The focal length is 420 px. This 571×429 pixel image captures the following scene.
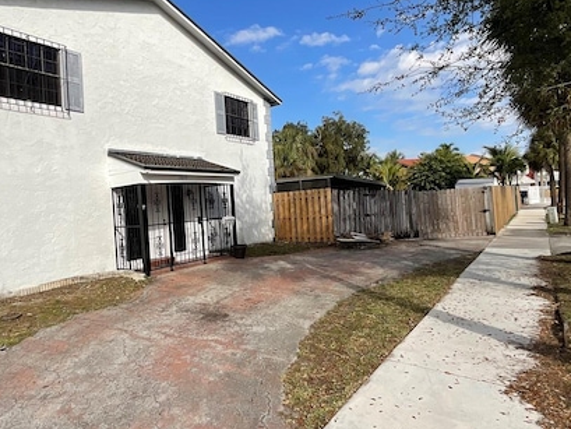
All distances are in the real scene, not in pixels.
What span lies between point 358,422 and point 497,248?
11.5 meters

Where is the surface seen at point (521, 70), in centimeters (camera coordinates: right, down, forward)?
(346, -213, 634)

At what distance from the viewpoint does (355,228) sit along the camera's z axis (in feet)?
52.6

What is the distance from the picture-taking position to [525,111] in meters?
8.16

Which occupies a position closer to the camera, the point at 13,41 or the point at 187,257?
the point at 13,41

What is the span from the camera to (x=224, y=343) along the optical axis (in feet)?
16.8

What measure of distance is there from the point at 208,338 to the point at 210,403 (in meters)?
1.67

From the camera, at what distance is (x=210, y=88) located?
43.8 feet

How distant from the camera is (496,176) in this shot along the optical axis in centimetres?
4533

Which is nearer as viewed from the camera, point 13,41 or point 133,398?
point 133,398

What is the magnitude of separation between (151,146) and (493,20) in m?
8.29

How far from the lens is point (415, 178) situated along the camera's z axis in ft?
140

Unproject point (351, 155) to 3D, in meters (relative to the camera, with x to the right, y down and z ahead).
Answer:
(6.04, -5.54, 39.39)

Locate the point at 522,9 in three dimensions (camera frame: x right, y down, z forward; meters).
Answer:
(3.34, -2.91, 6.04)

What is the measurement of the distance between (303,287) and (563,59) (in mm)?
5415

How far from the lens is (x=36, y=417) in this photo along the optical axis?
11.3 ft

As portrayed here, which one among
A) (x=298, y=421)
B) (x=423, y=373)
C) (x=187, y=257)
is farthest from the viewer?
(x=187, y=257)

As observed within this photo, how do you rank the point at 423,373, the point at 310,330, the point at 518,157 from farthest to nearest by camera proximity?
the point at 518,157 → the point at 310,330 → the point at 423,373

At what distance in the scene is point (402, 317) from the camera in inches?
241

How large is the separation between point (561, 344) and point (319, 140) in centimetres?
3499

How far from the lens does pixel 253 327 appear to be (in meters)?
5.70

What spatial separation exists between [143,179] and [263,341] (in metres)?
5.41

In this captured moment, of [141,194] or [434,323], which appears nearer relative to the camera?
[434,323]
